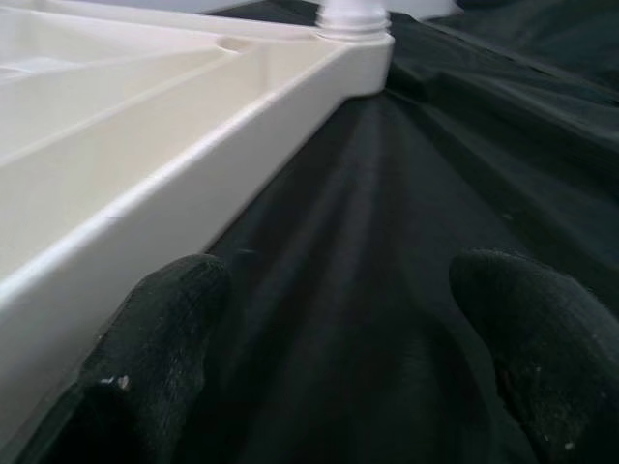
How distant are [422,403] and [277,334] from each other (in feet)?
0.144

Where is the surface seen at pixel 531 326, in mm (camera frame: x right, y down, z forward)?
(40, 18, 69)

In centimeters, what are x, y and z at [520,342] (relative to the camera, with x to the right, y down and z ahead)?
(3.9, 2.1, 7.2)

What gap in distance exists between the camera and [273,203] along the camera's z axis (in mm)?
166

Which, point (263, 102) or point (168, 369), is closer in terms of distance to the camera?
point (168, 369)

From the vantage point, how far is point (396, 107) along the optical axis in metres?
0.267

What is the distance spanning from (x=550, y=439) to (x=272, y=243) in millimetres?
103

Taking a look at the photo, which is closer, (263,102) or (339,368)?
(339,368)

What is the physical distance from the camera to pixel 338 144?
0.714 ft

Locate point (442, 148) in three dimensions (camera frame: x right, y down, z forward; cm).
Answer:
(7.7, -4.6, 22.3)

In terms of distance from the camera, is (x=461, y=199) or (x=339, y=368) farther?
(x=461, y=199)

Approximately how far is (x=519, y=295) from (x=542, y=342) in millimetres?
10

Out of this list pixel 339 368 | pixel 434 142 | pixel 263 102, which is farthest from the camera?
pixel 434 142

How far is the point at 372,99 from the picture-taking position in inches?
10.86

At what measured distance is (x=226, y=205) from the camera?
14.0cm

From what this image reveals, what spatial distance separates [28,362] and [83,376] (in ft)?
0.083

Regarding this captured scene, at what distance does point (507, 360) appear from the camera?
0.076m

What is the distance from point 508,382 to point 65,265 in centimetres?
9.1

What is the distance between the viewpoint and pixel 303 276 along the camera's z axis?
0.134 meters

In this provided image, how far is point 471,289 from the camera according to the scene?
9.1 cm

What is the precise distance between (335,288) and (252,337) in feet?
0.107

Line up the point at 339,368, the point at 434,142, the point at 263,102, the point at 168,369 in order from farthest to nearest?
the point at 434,142 → the point at 263,102 → the point at 339,368 → the point at 168,369

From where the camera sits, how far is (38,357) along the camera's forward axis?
0.240ft
